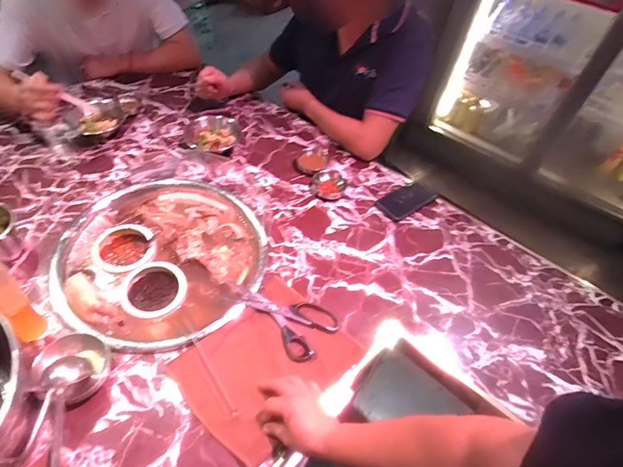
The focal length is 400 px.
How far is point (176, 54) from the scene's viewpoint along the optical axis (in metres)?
1.37

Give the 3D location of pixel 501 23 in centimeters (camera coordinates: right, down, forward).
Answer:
(95.6, -106.7, 209.6)

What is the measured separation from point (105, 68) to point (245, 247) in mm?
919

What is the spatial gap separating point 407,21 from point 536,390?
875mm

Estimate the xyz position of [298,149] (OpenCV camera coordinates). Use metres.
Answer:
(-0.038, -0.239, 1.133)

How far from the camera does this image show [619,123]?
83.58 inches

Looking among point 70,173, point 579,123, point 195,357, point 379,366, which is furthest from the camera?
point 579,123

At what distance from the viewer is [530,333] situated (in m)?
0.83

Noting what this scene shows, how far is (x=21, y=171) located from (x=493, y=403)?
1179 mm

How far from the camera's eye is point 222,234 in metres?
0.91

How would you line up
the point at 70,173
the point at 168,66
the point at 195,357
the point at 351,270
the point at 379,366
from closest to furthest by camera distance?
the point at 195,357 < the point at 379,366 < the point at 351,270 < the point at 70,173 < the point at 168,66

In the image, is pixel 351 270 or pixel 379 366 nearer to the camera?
pixel 379 366

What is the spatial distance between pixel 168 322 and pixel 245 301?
0.15 meters

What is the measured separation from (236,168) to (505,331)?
72.9cm

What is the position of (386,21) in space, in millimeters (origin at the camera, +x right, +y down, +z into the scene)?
(190, -545, 1040)

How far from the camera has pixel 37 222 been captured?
86.4 cm

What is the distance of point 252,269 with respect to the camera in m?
0.85

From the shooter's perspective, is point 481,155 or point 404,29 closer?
point 404,29

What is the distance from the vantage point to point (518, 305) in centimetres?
86.8

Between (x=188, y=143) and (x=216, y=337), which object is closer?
(x=216, y=337)

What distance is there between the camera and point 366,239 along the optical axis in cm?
94.0

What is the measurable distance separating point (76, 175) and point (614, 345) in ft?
4.16

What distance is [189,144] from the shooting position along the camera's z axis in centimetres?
107.3
